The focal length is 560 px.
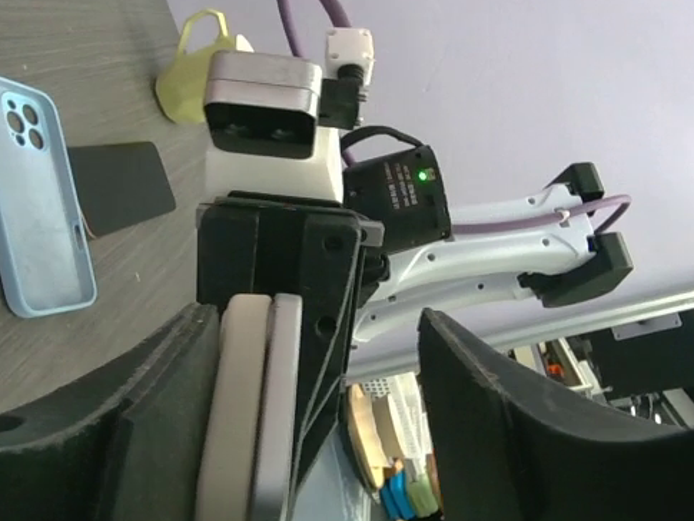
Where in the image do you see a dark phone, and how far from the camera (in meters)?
(122, 185), 0.503 meters

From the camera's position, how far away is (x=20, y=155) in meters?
0.39

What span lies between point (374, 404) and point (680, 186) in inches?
23.98

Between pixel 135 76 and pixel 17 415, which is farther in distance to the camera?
pixel 135 76

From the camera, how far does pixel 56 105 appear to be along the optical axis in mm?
446

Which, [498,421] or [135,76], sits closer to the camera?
[498,421]

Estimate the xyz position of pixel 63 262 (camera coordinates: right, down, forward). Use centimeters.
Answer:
(-20.8, 0.2, 40.4)

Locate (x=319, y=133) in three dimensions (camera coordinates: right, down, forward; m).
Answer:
(-0.011, -0.052, 0.230)

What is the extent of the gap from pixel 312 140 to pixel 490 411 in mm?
156

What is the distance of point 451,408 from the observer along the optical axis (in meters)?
0.11

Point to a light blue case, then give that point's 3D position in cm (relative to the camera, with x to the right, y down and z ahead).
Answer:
[26, 205], at (-22.2, -3.8, 37.9)

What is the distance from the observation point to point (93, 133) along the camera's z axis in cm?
49.0

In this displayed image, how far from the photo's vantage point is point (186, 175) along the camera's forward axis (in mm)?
666

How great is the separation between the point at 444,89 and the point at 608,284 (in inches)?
16.69

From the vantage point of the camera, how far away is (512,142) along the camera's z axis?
2.673ft

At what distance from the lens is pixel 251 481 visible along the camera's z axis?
0.405 feet

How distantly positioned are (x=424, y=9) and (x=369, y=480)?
776 millimetres

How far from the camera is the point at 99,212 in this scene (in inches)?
18.08

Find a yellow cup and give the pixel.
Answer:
[198,70]

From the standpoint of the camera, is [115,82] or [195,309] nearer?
[195,309]
